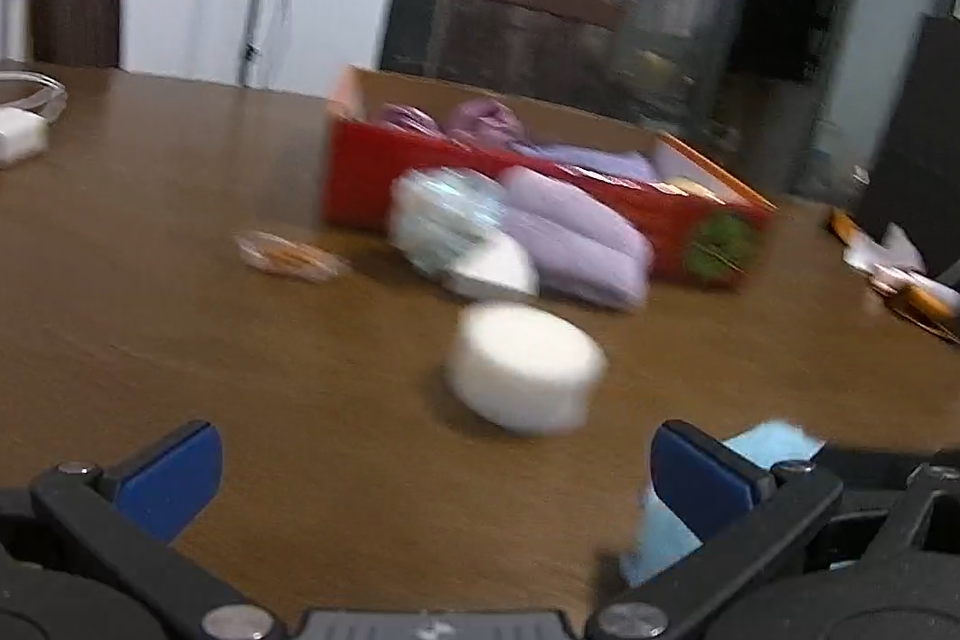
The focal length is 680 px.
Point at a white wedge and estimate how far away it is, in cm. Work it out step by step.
Pixel: (496, 273)
Opposite edges: (452, 265), (535, 267)
Size in pixels = sqrt((535 - 452)^2 + (267 - 265)^2) = 83 px
Physical size ≈ 4.9 cm
Distance = focal length * physical size / size in pixels = 680 * 4.9 / 83 = 40.1 cm
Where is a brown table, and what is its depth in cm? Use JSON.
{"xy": [80, 345], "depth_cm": 26.2}
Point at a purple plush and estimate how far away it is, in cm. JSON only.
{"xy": [578, 237], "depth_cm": 40.1}
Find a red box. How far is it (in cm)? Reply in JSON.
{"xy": [361, 183], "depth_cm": 41.9}
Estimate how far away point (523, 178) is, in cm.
40.4
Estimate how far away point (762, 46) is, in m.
2.663
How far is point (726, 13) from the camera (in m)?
2.130
